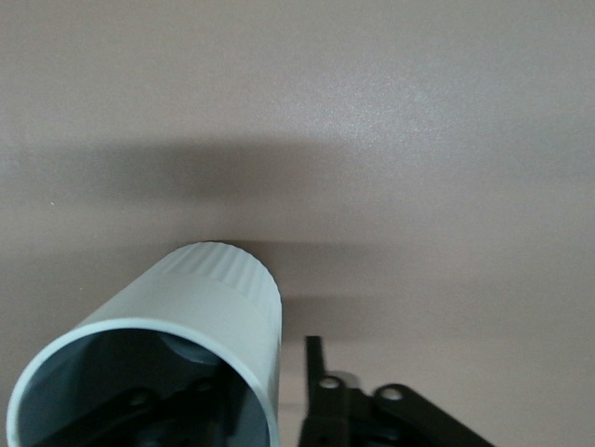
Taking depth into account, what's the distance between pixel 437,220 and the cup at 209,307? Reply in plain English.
The distance of pixel 437,220 from the cup at 209,307 is about 5.1 inches.
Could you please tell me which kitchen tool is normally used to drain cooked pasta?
A colander.
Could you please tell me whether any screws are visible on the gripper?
Yes, there are.
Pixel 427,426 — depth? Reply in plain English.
Measured from the camera, pixel 427,426 is 3.7 inches away.
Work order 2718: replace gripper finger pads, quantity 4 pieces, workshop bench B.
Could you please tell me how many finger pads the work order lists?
4 pieces.
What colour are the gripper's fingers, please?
Black.
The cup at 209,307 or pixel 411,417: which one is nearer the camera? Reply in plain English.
Of the cup at 209,307 and pixel 411,417, the camera is closer to pixel 411,417.
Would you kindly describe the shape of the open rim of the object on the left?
The open rim is round.
